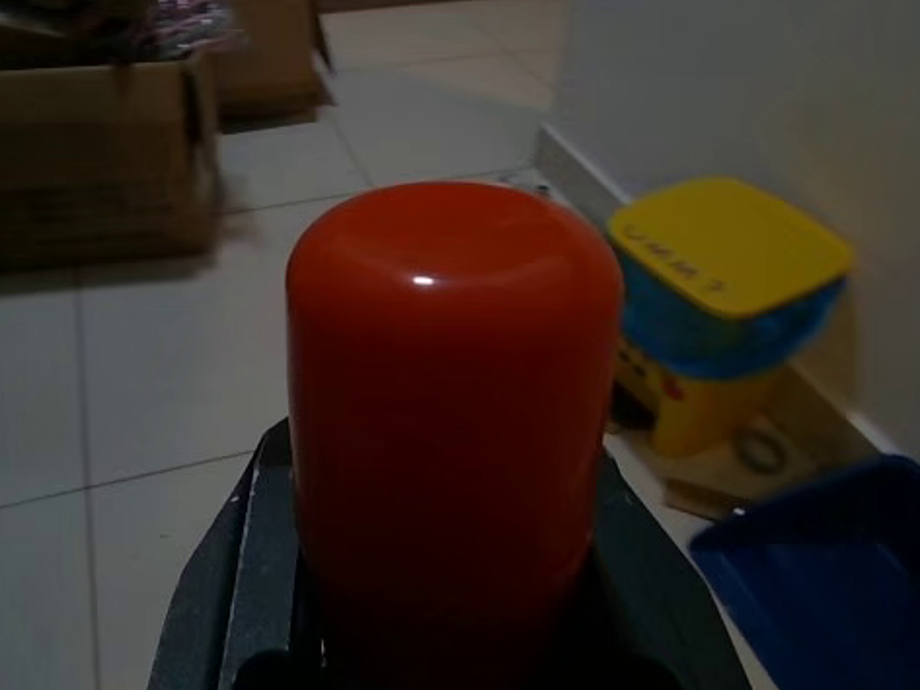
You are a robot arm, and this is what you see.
I need the width of the red-capped container seen at (453, 308).

2.6 cm

What does the red-capped container seen at (453, 308) measure lengthwise?

4.0 cm

Work out how far the red-capped container seen at (453, 308) is from the camera's viewpoint.

5.9 cm

